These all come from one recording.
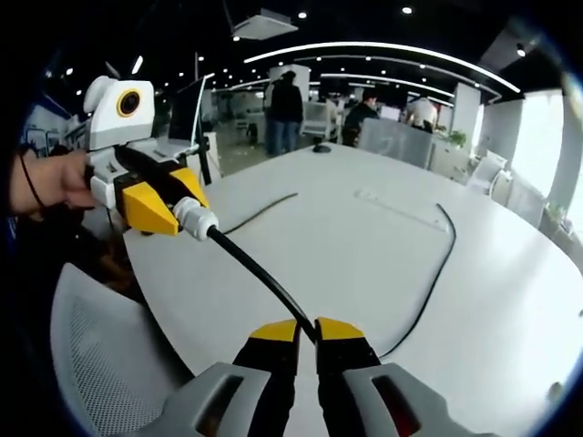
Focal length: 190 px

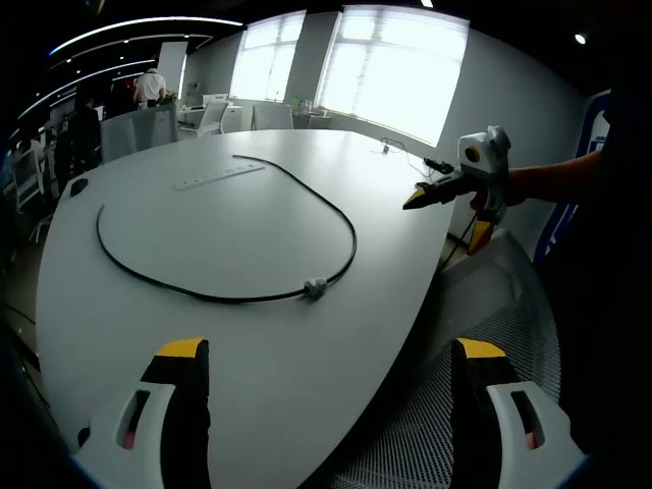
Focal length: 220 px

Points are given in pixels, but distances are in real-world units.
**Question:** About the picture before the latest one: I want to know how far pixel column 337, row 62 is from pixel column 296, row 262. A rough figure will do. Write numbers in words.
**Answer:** five hundred eighty centimetres

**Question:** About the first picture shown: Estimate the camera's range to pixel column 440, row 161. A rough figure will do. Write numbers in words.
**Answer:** two hundred forty-two centimetres

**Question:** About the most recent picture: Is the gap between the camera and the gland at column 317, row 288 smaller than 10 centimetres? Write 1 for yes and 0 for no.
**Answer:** 0

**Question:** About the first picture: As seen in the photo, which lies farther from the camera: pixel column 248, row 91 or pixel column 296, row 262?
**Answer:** pixel column 248, row 91

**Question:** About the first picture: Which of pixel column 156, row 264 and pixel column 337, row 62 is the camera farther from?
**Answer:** pixel column 337, row 62

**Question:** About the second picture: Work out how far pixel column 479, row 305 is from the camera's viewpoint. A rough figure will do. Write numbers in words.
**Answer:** twenty-seven centimetres

